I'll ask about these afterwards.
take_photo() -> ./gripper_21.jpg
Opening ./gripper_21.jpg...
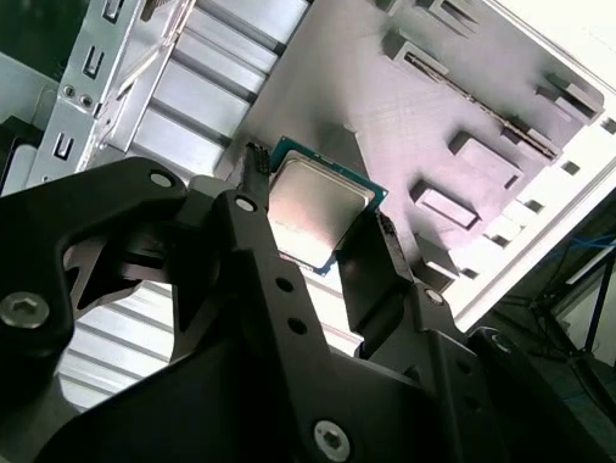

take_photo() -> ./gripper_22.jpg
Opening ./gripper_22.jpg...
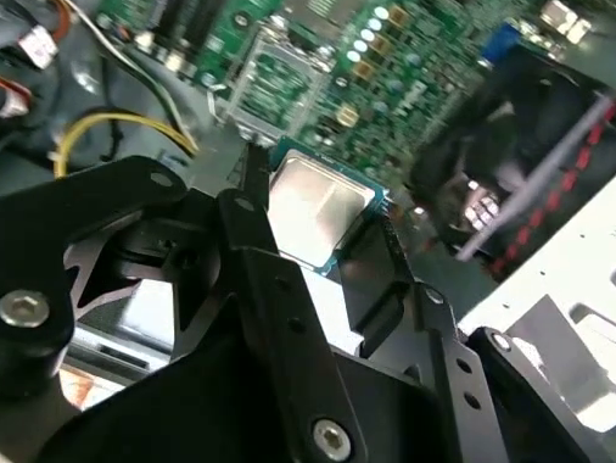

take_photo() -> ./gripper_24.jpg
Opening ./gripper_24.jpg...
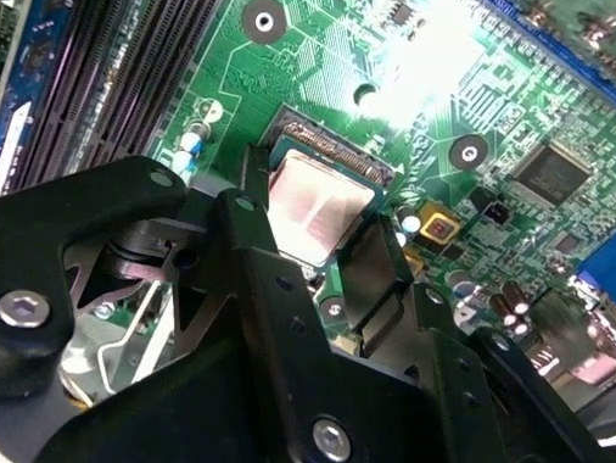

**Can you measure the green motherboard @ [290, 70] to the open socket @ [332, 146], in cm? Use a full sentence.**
The direct distance between the green motherboard @ [290, 70] and the open socket @ [332, 146] works out to 2.6 cm.

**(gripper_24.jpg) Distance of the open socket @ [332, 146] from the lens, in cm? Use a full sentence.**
Relative to the camera, the open socket @ [332, 146] sits at a depth of 14.8 cm.

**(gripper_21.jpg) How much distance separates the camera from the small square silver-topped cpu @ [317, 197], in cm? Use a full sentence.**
From the lens, the small square silver-topped cpu @ [317, 197] is about 15.1 cm away.

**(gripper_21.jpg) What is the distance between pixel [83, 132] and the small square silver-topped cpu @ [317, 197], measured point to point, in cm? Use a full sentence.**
The small square silver-topped cpu @ [317, 197] lies at a distance from pixel [83, 132] of about 10.1 cm.

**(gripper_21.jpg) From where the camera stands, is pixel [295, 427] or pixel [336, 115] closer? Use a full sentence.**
Comparing pixel [295, 427] with pixel [336, 115], the nearer to the camera is pixel [295, 427].

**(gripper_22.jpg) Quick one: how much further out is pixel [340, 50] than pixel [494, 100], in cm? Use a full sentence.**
Along the optical axis, pixel [340, 50] is offset behind pixel [494, 100] by 4.2 cm.

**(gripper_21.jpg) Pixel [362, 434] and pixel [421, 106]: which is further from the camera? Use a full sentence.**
Between pixel [362, 434] and pixel [421, 106], the more distant from the lens is pixel [421, 106].

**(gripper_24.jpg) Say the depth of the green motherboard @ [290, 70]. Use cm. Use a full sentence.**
Seen from the camera, the green motherboard @ [290, 70] lies at a depth of 13.7 cm.

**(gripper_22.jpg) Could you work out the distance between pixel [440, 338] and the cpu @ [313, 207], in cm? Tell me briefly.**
distance from pixel [440, 338] to the cpu @ [313, 207] is roughly 6.1 cm

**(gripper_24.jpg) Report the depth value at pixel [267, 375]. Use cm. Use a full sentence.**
The estimated depth of pixel [267, 375] from the camera is 7.1 cm.

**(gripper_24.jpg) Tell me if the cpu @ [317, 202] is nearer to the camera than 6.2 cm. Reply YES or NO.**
NO.

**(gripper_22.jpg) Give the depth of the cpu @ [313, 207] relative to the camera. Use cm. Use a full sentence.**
The image puts the cpu @ [313, 207] at a depth of 15.0 cm.

